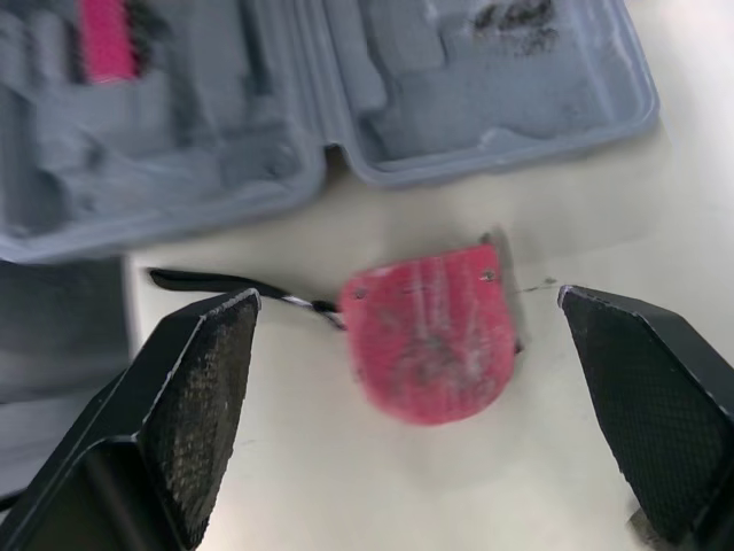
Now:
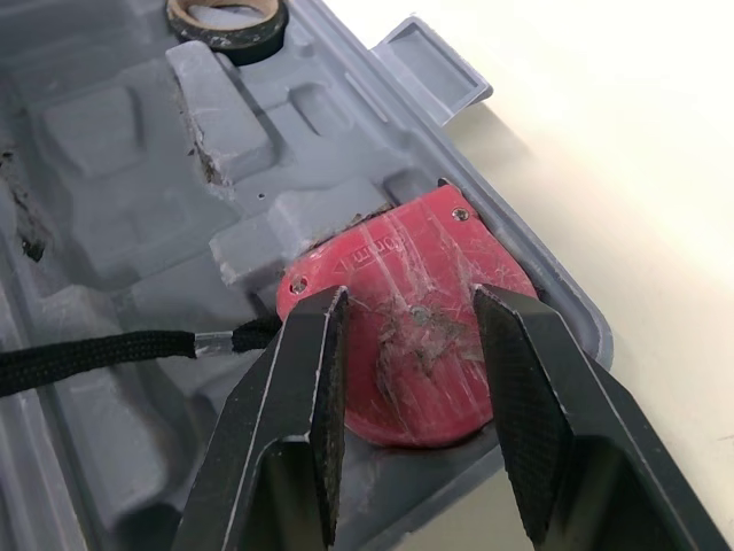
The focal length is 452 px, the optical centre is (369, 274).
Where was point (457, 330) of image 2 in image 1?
moved
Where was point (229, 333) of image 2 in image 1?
moved
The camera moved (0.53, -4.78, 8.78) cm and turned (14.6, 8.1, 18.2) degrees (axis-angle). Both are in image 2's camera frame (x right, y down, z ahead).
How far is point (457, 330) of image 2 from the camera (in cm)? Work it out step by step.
Match in image 1: it moved, so can't triangulate
Depth ~ 10.2 cm
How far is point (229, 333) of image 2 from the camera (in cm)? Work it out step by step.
Match in image 1: it moved, so can't triangulate
Depth ~ 10.4 cm
